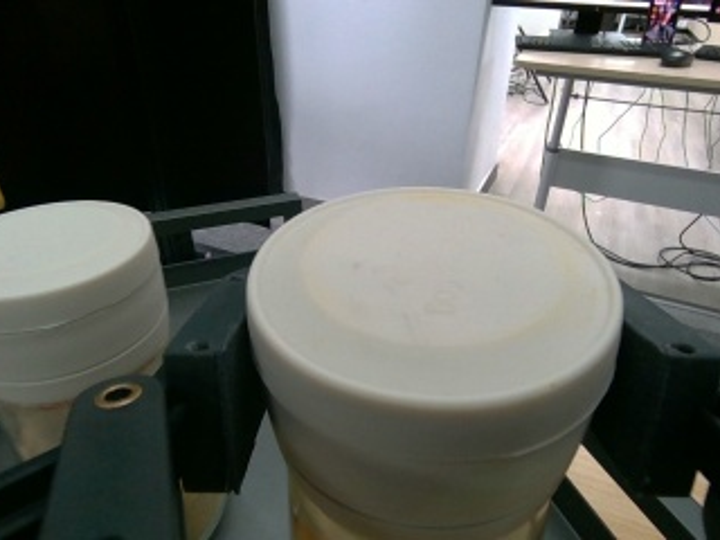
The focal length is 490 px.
**Question:** In this photo, does the surface at <678, 205> lie less than 1 meter from the point the shot was taken from?
**Answer:** No

**Question:** Which is closer: the surface at <496, 86>, the surface at <237, 100>?
**Answer:** Of the surface at <496, 86> and the surface at <237, 100>, the one in front from the camera's view is the surface at <237, 100>.

**Question:** Given the surface at <714, 426> and the surface at <581, 221>, return the one closer to the camera.
**Answer:** Of the two, the surface at <714, 426> and the surface at <581, 221>, the one nearest the camera is the surface at <714, 426>.

**Question:** Would the surface at <214, 460> be more than 0.1 meters from the camera in this shot?
**Answer:** No

**Question:** distance camera the surface at <106, 232>
**Answer:** Relative to the camera, the surface at <106, 232> sits at a depth of 0.12 meters.

